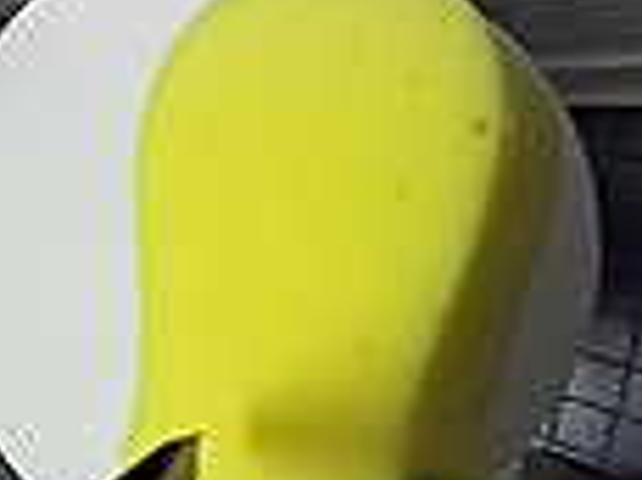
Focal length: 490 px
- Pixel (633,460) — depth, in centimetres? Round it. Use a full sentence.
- The depth of pixel (633,460) is 52 centimetres.
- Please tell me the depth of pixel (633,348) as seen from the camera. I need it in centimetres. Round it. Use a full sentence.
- The z-distance from the camera to pixel (633,348) is 52 centimetres.
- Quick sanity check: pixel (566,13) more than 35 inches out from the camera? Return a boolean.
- False
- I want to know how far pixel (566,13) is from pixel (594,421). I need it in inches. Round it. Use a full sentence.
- From pixel (566,13) to pixel (594,421) it is 16 inches.
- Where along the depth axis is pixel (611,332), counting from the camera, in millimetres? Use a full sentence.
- In this image, the depth of pixel (611,332) is roughly 532 millimetres.
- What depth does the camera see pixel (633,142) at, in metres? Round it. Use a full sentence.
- The camera is separated from pixel (633,142) by 0.52 metres.
